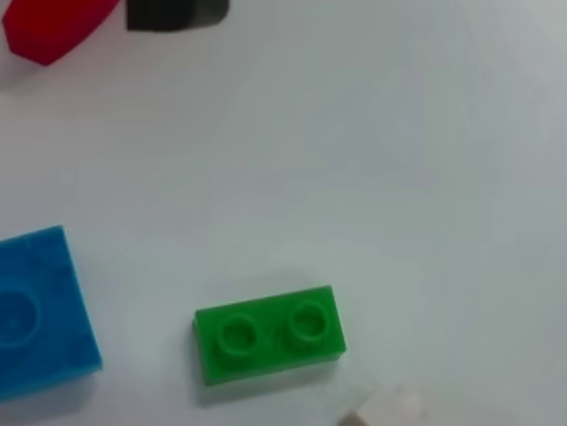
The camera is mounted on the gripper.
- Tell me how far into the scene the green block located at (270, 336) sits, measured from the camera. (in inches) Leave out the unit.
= 8.4
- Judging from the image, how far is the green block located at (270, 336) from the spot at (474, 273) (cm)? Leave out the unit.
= 5.3
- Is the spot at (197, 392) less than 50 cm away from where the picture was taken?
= Yes.
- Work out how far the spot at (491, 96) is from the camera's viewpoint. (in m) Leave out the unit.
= 0.247
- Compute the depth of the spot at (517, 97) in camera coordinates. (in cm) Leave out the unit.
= 24.8
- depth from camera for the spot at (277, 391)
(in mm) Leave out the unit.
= 218
